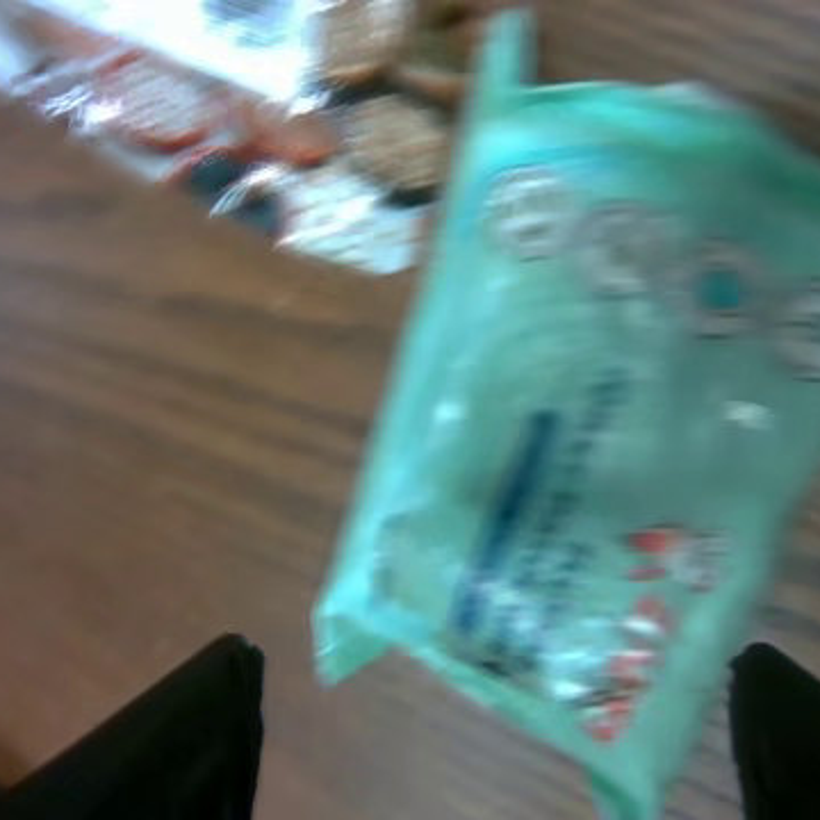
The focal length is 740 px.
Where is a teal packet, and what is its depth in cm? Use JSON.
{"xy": [668, 308], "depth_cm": 10.7}
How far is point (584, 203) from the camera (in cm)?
10.9
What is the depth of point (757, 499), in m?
0.109
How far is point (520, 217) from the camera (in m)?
0.113
